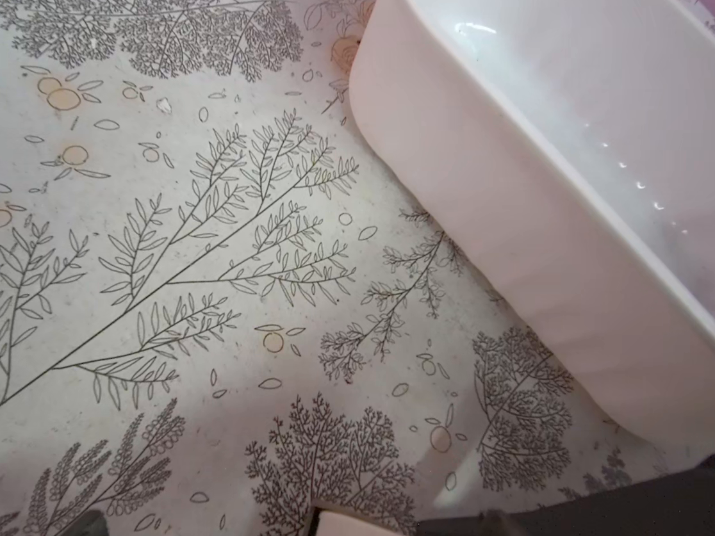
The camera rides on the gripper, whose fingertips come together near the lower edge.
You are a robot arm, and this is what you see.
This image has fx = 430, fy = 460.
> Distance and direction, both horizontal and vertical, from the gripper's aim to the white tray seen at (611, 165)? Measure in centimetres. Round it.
right: 19, up: 3
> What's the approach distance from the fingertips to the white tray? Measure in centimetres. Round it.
19
